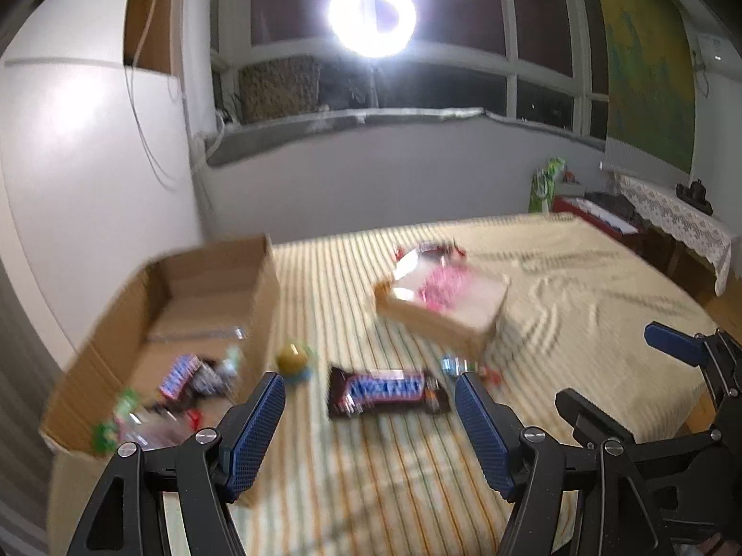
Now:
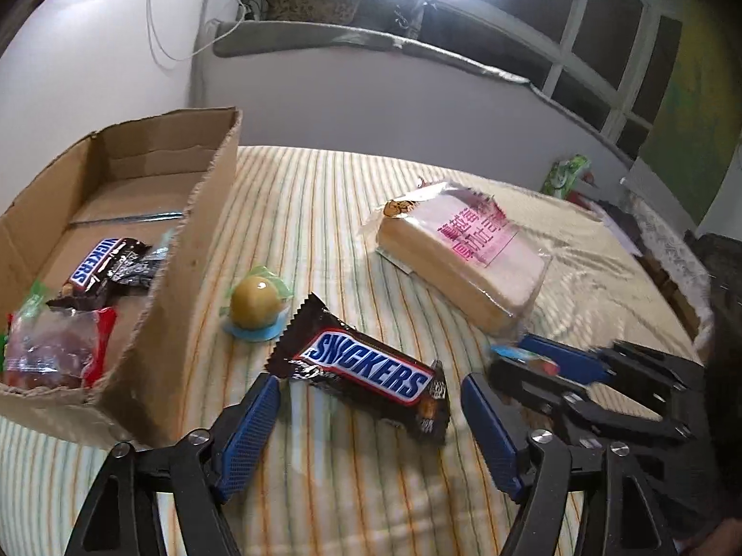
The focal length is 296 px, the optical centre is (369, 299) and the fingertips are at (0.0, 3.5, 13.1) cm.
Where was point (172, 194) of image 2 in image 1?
[227, 309]
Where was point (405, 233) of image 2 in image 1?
[392, 303]
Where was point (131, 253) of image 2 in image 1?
[205, 368]
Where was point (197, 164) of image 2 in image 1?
[242, 282]
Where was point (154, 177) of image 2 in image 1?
[209, 294]
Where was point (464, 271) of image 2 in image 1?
[434, 317]
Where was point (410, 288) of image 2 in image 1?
[406, 337]
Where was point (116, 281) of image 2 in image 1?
[199, 392]
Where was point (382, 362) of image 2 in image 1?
[393, 382]
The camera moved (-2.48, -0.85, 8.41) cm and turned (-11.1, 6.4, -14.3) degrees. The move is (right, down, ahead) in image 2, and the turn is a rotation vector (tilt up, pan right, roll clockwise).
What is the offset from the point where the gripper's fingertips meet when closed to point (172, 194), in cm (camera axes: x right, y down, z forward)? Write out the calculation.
Match in image 1: (227, 309)
Lens distortion: too large to triangulate
Estimated depth ≈ 19.1 cm
Right of the camera ≈ -16.1 cm
Down from the camera ≈ -8.6 cm
From the fingertips = (right, down, depth) - fingertips = (-16.1, -8.6, 19.1) - (0.0, 3.5, 13.1) = (-16.1, -12.1, 6.0) cm
Between the fingers? no
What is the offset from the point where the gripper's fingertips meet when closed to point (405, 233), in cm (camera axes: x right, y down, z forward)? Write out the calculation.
Match in image 1: (392, 303)
Lens distortion: small
Corrected for the turn = (392, 303) rotated by (11.1, -6.4, 14.3) degrees = (365, 247)
Parallax in x = 365 - 405 = -40 px
Pixels from centre = 365 - 369 = -4 px
Depth = (focal length × move right - pixels from centre × move ahead) / parallax = (296 × (-2.48) - (-4) × 8.41) / (-40) = (-734.08 - (-33.64)) / (-40) = -700.44 / (-40) = 17.5 cm
Right of the camera = (x - centre x) × depth / focal length = (405 - 369) × 17.5 / 296 = 2.1 cm
Down from the camera = (y - centre y) × depth / focal length = (233 - 299) × 17.5 / 296 = -3.9 cm
From the fingertips = (right, down, depth) - fingertips = (2.1, -3.9, 17.5) - (0.0, 3.5, 13.1) = (2.1, -7.4, 4.4) cm
Between the fingers? no
